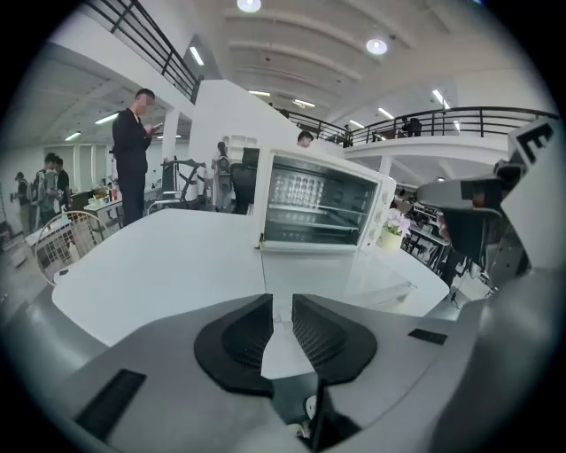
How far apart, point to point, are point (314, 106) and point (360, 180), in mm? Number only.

9546

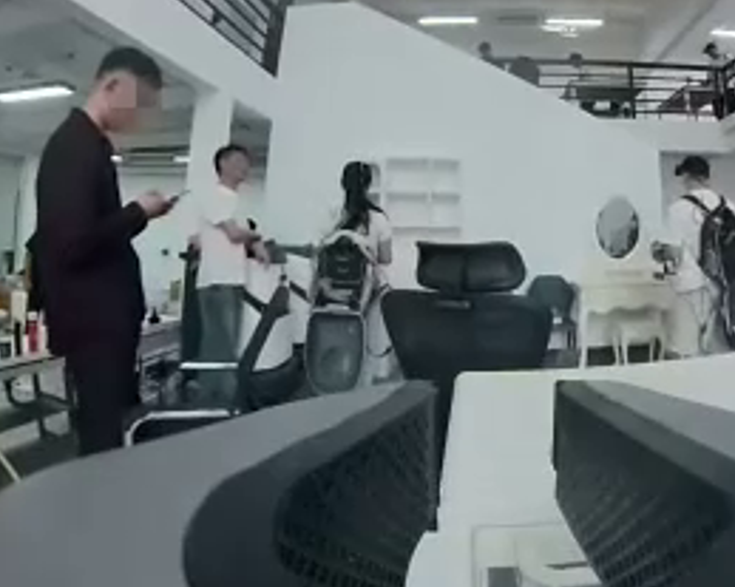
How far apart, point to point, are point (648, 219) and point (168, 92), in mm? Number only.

5249

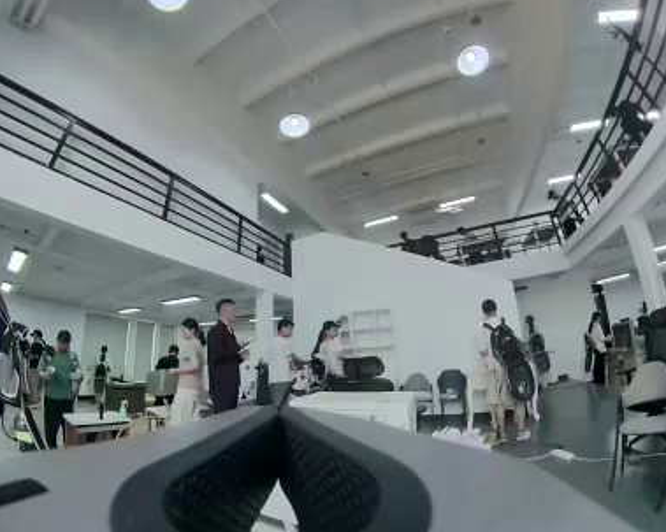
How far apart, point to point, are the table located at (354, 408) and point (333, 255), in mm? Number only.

4696

